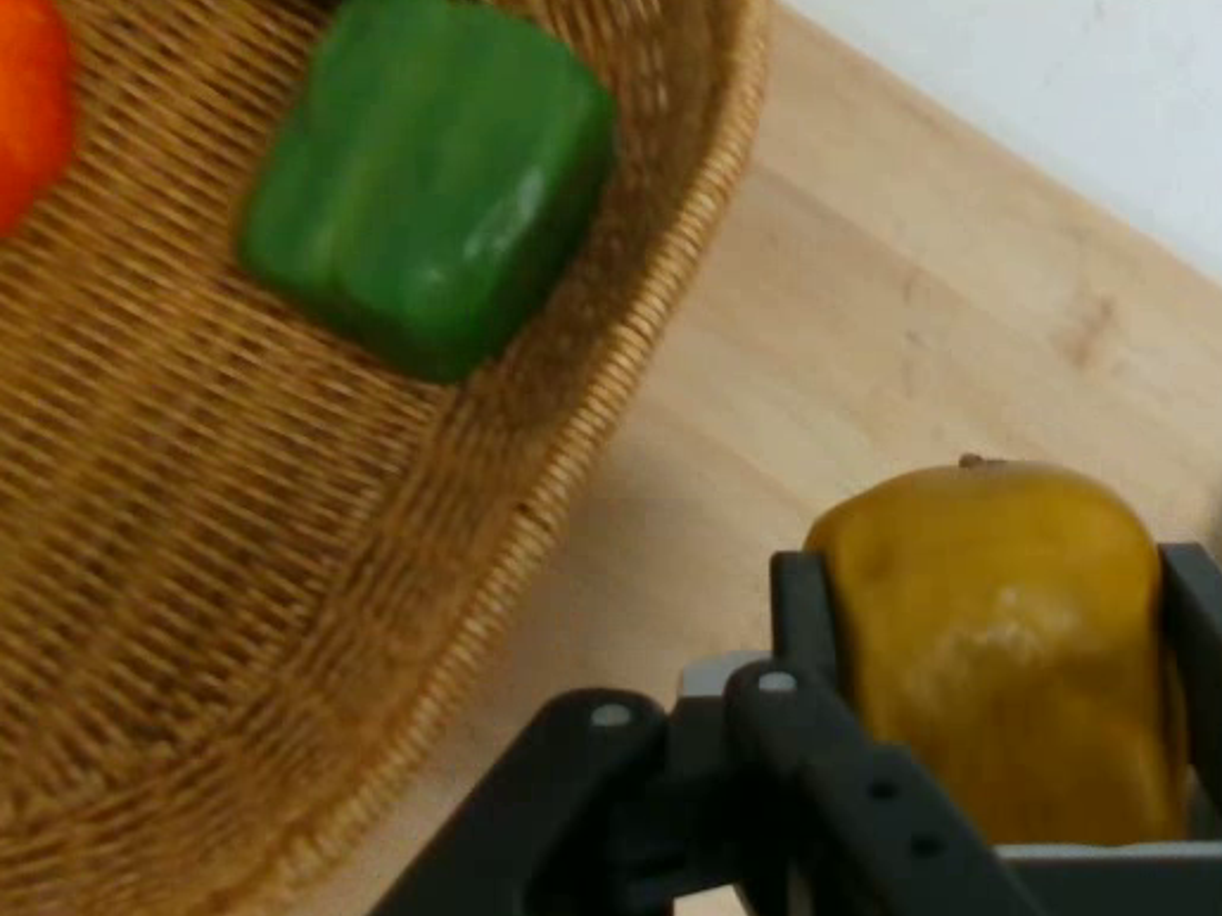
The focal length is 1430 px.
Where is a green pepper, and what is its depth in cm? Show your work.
Pixel: (423, 200)
Opposite edges: (353, 338), (513, 18)
Span in pixels = √((513 - 353)² + (338 - 18)²) = 358 px
True span ≈ 7.9 cm
Depth = focal length · true span / span in pixels = 1430 · 7.9 / 358 = 31.6 cm
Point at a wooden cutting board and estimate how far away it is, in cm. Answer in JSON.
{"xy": [909, 304], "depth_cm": 38.7}
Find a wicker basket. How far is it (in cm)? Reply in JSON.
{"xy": [271, 549], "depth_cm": 34.5}
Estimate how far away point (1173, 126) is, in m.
0.414
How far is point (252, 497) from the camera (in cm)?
34.8
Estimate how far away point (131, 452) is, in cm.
34.8
